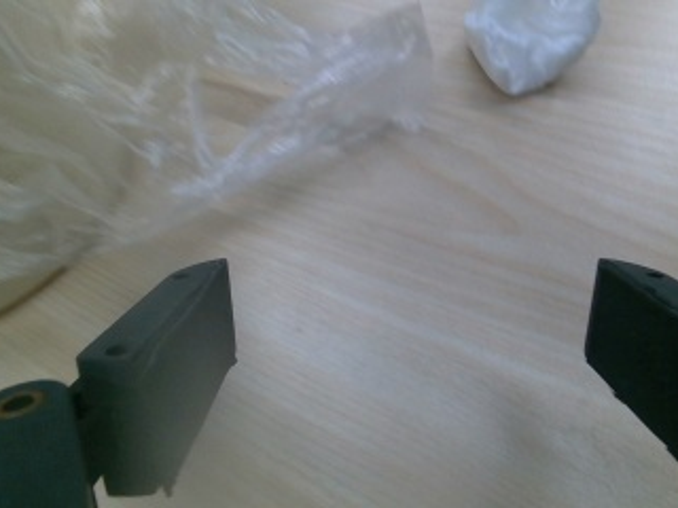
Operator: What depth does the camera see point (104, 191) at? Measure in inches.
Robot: 7 inches
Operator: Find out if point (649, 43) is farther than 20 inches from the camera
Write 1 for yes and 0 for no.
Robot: 0
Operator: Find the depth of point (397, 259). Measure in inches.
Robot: 6 inches
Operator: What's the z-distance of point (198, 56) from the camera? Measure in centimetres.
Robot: 22 centimetres
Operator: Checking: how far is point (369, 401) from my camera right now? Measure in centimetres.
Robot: 13 centimetres
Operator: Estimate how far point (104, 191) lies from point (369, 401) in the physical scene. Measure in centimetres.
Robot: 13 centimetres
